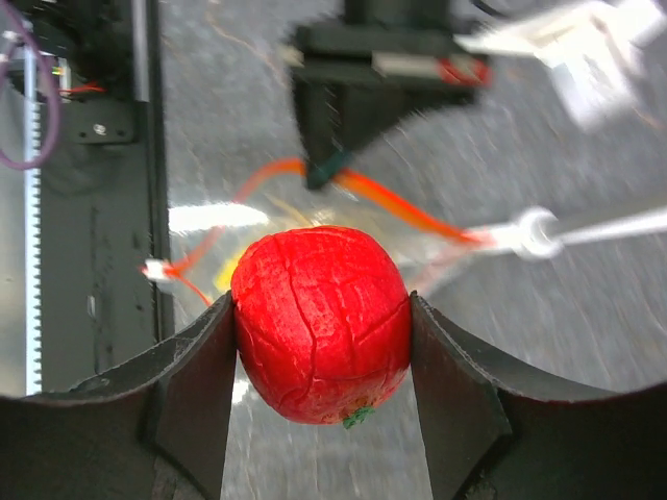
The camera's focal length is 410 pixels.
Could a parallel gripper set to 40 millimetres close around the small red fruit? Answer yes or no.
No.
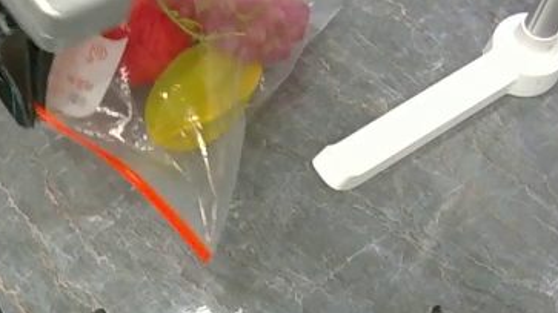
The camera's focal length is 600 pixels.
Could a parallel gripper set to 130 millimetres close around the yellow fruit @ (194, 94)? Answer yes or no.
Yes.
